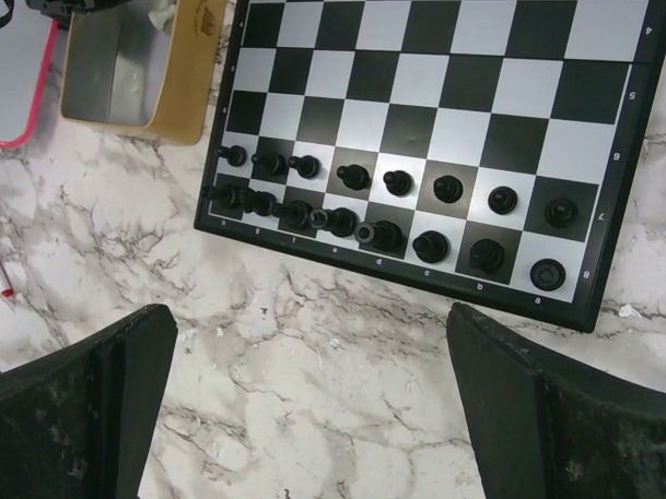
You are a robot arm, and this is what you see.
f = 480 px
- Compute the depth of pixel 203,270 in camera coordinates. (in mm) Digits only.
= 386
- depth from camera for pixel 140,59
(in mm) Digits only.
= 420
- Distance of pixel 485,435 from the lens, in mm? Digits only.
= 115
- which one closer to camera, pixel 549,14 or pixel 257,118?
= pixel 549,14
- Tell me the distance from the viewpoint to pixel 354,55. (in mm) Digits only.
= 314
- Range to pixel 1,466, in mm? Digits only.
= 70
